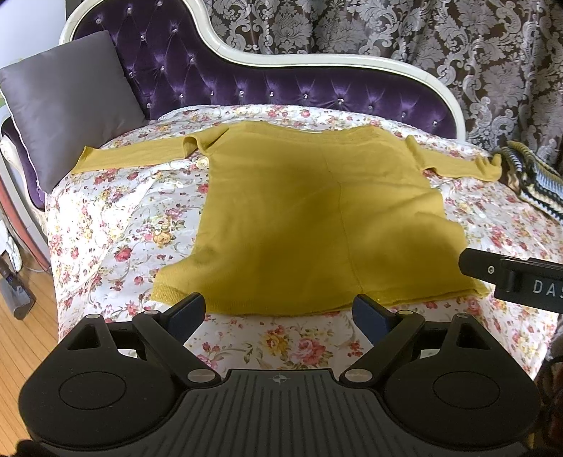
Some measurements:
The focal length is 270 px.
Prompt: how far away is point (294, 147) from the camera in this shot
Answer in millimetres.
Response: around 491 millimetres

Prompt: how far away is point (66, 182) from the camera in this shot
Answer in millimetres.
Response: around 420 millimetres

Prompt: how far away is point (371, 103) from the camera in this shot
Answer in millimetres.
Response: around 638 millimetres

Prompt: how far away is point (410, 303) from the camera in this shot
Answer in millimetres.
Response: around 246 millimetres

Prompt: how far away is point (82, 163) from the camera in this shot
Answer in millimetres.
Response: around 456 millimetres

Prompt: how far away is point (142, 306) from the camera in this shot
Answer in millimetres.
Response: around 229 millimetres

